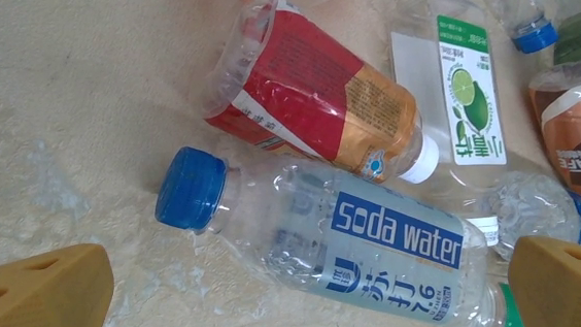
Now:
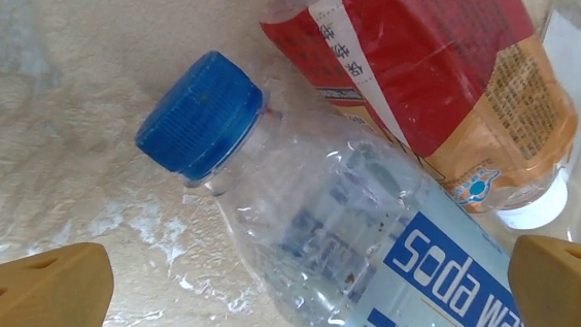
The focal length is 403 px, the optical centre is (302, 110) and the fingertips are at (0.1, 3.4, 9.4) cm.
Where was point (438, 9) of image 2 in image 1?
[300, 78]
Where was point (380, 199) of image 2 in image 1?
[314, 193]
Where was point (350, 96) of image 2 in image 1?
[275, 141]
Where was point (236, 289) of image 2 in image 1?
[254, 301]
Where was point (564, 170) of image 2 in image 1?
[426, 133]
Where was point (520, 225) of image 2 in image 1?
[419, 179]
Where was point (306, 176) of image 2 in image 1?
[267, 199]
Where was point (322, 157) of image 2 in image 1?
[272, 183]
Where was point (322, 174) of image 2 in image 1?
[275, 193]
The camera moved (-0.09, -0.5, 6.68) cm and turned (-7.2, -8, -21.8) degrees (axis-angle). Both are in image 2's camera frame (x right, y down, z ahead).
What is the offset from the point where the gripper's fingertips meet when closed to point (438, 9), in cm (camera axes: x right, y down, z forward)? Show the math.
In image 1: (300, 78)
Lens distortion: small
Without the rotation = (300, 78) rotated by (7.2, 8, 21.8) degrees = (378, 39)
Shift in x = 378 - 438 = -60 px
Pixels from centre = 378 - 302 = 76 px
Depth = (focal length · move right - pixels from centre · move ahead) / shift = (403 · (-0.09) - 76 · 6.68) / (-60) = (-36.27 - 507.68) / (-60) = -543.95 / (-60) = 9.1 cm
Right of the camera = (x - centre x) · depth / focal length = (438 - 302) · 9.1 / 403 = 3.1 cm
Down from the camera = (y - centre y) · depth / focal length = (9 - 110) · 9.1 / 403 = -2.3 cm
From the fingertips = (right, down, depth) - fingertips = (3.1, -2.3, 9.1) - (0.1, 3.4, 9.4) = (3.0, -5.7, -0.3) cm
Would the fingertips close on that exact spot? no
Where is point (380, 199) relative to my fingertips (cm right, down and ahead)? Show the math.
In image 1: (314, 193)
Lens distortion: small
Without the rotation = (314, 193) rotated by (7.2, 8, 21.8) degrees = (347, 152)
Shift in y = 152 - 199 = -47 px
Pixels from centre = 152 - 110 = 42 px
Depth = (focal length · move down - pixels from centre · move ahead) / shift = (403 · (-0.5) - 42 · 6.68) / (-47) = (-201.5 - 280.56) / (-47) = -482.06 / (-47) = 10.3 cm
Right of the camera = (x - centre x) · depth / focal length = (380 - 302) · 10.3 / 403 = 2.0 cm
Down from the camera = (y - centre y) · depth / focal length = (199 - 110) · 10.3 / 403 = 2.3 cm
From the fingertips = (right, down, depth) - fingertips = (2.0, 2.3, 10.3) - (0.1, 3.4, 9.4) = (1.9, -1.1, 0.9) cm
Would the fingertips close on that exact spot? maybe
